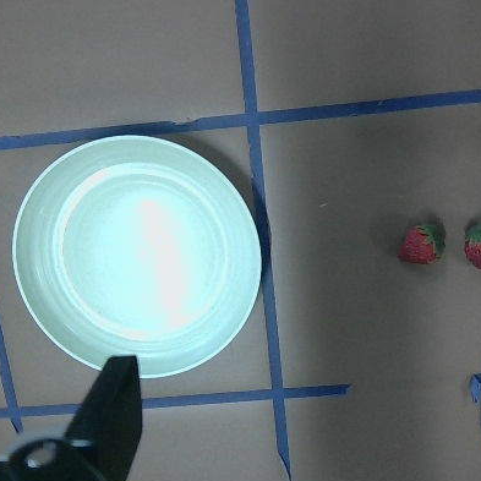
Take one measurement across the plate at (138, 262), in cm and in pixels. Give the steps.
Actual span ≈ 19.4 cm
Edge pixels: (13, 233), (259, 277)
Span in the image = √((259 − 13)² + (277 − 233)²) = 250 px
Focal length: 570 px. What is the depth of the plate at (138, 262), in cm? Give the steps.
Distance = focal length × actual span ÷ span in the image = 570 × 19.4 ÷ 250 = 44.2 cm
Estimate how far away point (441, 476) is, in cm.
51.3
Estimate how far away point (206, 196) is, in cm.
44.5
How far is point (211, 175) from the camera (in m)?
0.435
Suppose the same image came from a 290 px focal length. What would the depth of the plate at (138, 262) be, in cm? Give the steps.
Distance = focal length × actual span ÷ span in the image = 290 × 19.4 ÷ 250 = 22.5 cm
